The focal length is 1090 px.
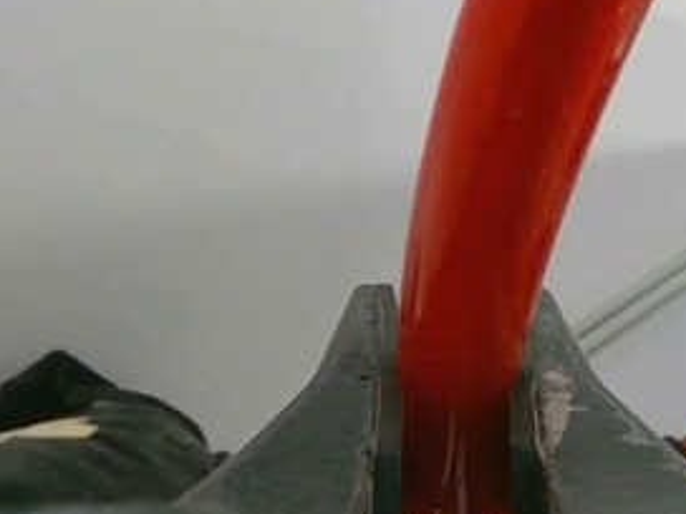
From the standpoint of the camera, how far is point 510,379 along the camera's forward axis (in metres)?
0.108

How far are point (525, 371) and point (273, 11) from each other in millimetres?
660

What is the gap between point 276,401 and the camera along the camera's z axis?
1.015 meters

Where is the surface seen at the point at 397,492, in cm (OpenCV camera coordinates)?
(0.5, 2.1, 10.0)

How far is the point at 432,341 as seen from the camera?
0.107 meters

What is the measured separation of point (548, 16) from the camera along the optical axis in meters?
0.081

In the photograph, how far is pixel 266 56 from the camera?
765 millimetres

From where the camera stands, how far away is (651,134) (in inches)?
38.54

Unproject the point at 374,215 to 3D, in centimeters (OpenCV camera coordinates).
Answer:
(2.9, -3.5, 91.0)

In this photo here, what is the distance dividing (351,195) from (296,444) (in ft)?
2.600

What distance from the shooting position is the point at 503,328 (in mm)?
102

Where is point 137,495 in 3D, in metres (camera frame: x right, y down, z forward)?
(-0.117, 0.138, 0.669)

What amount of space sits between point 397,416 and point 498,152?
31 millimetres

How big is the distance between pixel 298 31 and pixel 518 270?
2.247ft

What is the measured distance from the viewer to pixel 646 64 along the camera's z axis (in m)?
0.919

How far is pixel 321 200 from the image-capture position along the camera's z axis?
87.6cm
